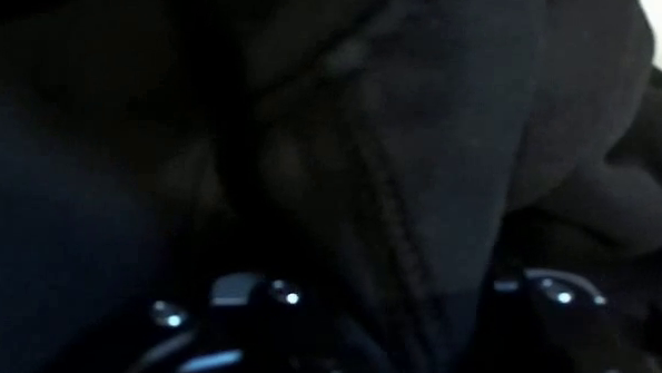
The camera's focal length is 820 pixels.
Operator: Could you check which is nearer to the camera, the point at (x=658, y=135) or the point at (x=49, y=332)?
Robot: the point at (x=49, y=332)
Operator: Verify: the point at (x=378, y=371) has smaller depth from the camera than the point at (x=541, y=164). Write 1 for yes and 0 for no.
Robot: 1
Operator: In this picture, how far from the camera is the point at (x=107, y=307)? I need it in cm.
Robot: 11.7cm
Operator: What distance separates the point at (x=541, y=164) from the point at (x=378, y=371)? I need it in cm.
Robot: 5.0cm
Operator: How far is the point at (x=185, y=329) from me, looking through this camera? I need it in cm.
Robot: 11.4cm
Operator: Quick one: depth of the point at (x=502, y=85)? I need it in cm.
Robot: 12.3cm
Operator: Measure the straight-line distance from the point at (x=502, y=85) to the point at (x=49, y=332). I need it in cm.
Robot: 7.4cm
